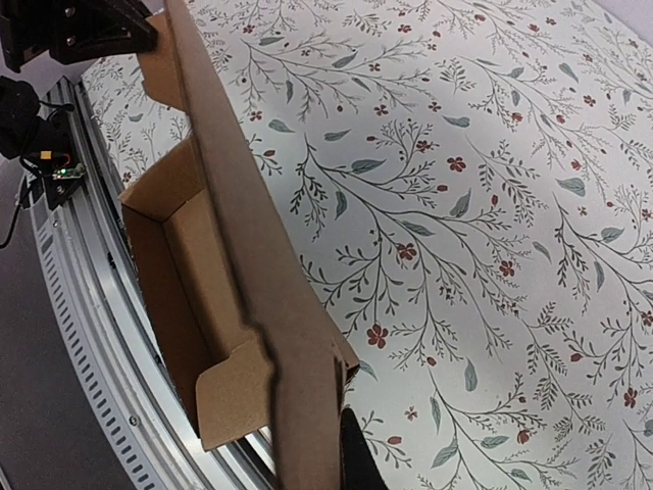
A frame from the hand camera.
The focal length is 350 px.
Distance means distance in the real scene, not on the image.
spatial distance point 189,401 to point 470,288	22.5 centimetres
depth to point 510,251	27.0 centimetres
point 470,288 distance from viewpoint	26.8 centimetres
